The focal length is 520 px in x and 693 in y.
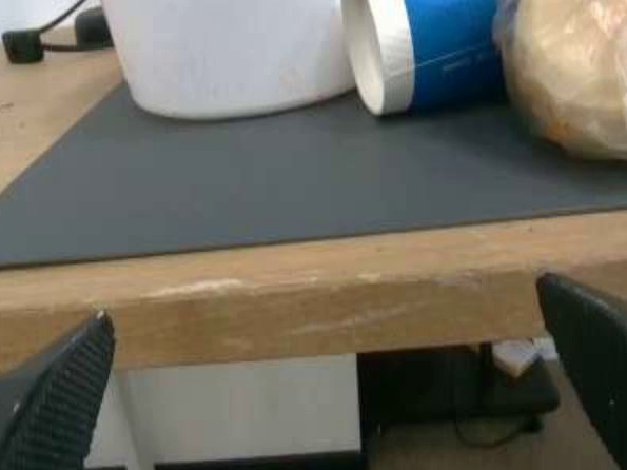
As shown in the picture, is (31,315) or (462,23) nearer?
(31,315)

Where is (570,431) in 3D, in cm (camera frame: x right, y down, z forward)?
(55.9, 32.3, 115.2)

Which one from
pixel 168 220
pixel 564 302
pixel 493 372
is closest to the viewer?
pixel 564 302

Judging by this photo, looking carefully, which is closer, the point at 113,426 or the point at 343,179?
the point at 343,179

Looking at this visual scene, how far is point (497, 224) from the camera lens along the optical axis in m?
0.185

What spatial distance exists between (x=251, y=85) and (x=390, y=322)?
0.157 metres

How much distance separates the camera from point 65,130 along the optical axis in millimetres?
334

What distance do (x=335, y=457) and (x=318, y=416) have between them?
83 mm

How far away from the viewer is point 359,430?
41.99 inches

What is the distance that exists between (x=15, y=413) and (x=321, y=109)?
0.237 metres

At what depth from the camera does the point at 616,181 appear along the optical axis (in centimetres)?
19.7

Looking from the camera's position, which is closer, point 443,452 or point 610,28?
point 610,28

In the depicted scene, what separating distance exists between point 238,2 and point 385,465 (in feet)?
3.179

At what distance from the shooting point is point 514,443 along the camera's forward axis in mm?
1132

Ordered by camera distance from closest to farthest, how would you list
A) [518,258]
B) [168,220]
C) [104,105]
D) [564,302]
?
[564,302], [518,258], [168,220], [104,105]

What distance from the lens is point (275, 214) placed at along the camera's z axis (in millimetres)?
204

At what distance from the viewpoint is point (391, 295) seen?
0.168 metres

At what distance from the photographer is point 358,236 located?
7.36 inches

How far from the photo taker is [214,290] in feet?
0.556

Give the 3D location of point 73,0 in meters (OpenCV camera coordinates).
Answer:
(-0.356, -0.260, 0.752)

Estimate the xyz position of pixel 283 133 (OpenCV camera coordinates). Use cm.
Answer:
(-1.6, -4.0, 27.4)

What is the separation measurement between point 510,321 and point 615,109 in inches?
2.72

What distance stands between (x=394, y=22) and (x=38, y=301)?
175 millimetres
